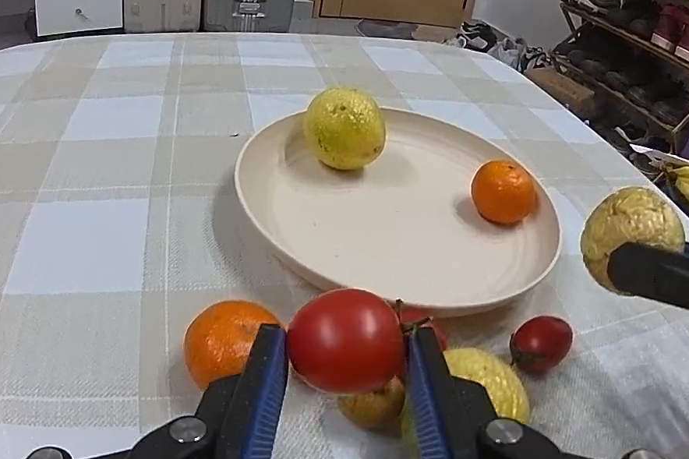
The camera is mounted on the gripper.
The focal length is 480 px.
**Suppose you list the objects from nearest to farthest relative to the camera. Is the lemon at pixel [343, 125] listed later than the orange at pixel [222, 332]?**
yes

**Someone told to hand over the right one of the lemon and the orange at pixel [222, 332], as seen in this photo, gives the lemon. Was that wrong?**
no

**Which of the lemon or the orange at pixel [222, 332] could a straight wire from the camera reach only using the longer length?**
the lemon

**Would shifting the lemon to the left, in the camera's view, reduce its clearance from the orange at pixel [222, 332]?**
yes

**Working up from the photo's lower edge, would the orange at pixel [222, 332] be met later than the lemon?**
no

